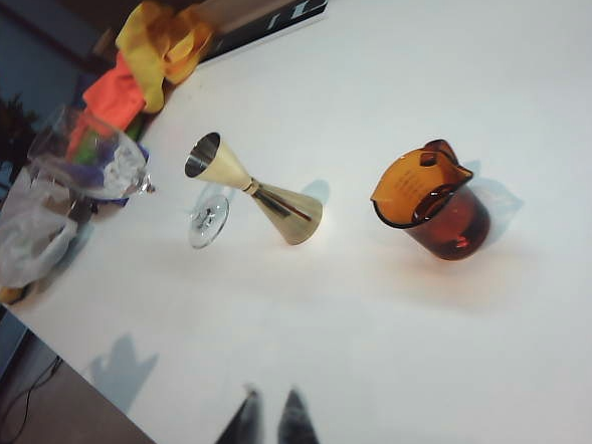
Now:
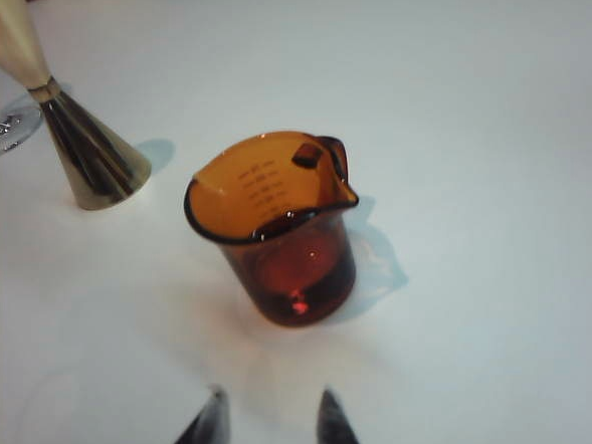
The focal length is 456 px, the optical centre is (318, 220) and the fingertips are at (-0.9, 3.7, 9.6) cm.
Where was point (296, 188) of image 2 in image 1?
[428, 179]
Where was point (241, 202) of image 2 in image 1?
[401, 200]
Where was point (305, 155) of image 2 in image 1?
[426, 159]
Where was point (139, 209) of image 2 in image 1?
[329, 231]
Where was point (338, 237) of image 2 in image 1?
[469, 196]
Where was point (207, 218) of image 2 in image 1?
[393, 218]
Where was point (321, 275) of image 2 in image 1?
[468, 221]
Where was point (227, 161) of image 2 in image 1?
[385, 182]
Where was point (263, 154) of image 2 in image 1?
[403, 169]
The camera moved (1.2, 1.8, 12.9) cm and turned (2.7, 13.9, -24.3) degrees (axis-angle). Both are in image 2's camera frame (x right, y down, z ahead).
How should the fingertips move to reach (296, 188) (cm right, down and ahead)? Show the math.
Same point in image 1: (428, 179)
Lens distortion: small
With the camera's turn undone = (428, 179) rotated by (-2.7, -13.9, 24.3) degrees = (321, 226)
Shift in y = 226 - 188 = 38 px
Pixels from centre = 226 - 220 = 6 px
Depth = (focal length * move down - pixels from centre * move ahead) / shift = (456 * 1.8 - 6 * 12.9) / 38 = (820.8 - 77.4) / 38 = 743.4 / 38 = 19.6 cm
Right of the camera = (x - centre x) * depth / focal length = (296 - 318) * 19.6 / 456 = -0.9 cm
Down from the camera = (y - centre y) * depth / focal length = (188 - 220) * 19.6 / 456 = -1.4 cm
Offset = (right, down, depth) - fingertips = (-0.9, -1.4, 19.6) - (-0.9, 3.7, 9.6) = (0.0, -5.1, 10.0) cm
Is that point where the fingertips would close? no
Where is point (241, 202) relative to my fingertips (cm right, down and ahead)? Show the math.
Same point in image 1: (401, 200)
Lens distortion: small
With the camera's turn undone = (401, 200) rotated by (-2.7, -13.9, 24.3) degrees = (289, 233)
Shift in x = 289 - 241 = 48 px
Pixels from centre = 289 - 318 = -29 px
Depth = (focal length * move right - pixels from centre * move ahead) / shift = (456 * 1.2 - (-29) * 12.9) / 48 = (547.2 - (-374.1)) / 48 = 921.3 / 48 = 19.2 cm
Right of the camera = (x - centre x) * depth / focal length = (241 - 318) * 19.2 / 456 = -3.2 cm
Down from the camera = (y - centre y) * depth / focal length = (202 - 220) * 19.2 / 456 = -0.8 cm
Offset = (right, down, depth) - fingertips = (-3.2, -0.8, 19.2) - (-0.9, 3.7, 9.6) = (-2.3, -4.5, 9.6) cm
Is that point where the fingertips would close? no
